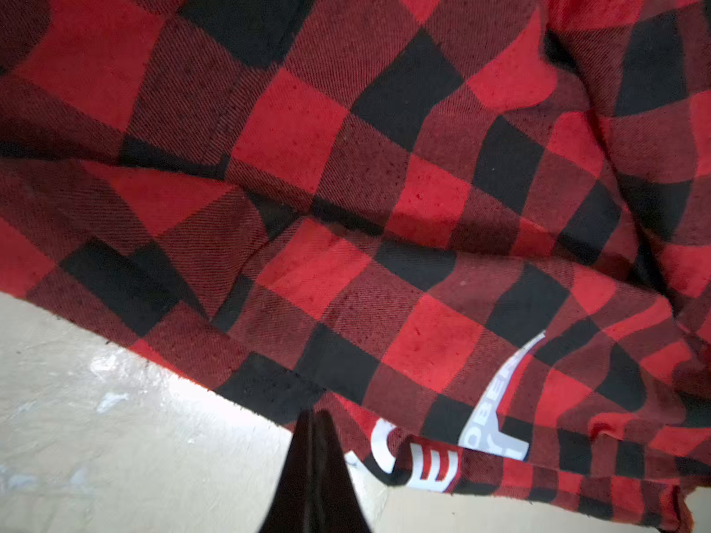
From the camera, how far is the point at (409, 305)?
6.0 in
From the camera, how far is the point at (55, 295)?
3.8 in
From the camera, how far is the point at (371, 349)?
5.9 in
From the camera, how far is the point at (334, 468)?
2.8 in
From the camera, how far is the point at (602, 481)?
10.8 in
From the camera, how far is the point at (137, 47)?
3.8 in
